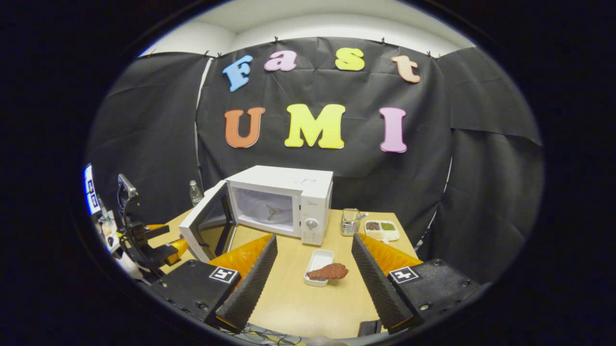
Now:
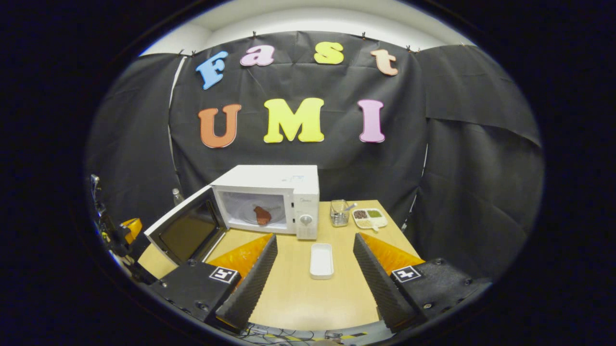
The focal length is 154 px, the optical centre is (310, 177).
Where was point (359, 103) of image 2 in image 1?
[380, 110]
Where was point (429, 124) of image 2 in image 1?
[453, 135]
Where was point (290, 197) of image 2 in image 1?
[298, 199]
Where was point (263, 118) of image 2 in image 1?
[285, 122]
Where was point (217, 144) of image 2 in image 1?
[240, 145]
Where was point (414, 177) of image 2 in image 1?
[436, 191]
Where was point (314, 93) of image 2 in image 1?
[336, 99]
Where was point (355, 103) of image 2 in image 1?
[377, 111]
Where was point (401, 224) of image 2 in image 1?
[416, 240]
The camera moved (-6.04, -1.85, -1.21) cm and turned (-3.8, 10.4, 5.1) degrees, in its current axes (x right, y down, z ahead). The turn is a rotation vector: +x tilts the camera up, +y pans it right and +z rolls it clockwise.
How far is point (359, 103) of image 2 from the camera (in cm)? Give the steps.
In image 1: (380, 110)
Lens distortion: too large to triangulate
Depth by eye: about 79.2 cm
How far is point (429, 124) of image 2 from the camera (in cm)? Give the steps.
In image 1: (453, 135)
Lens distortion: too large to triangulate
Depth by eye: about 76.5 cm
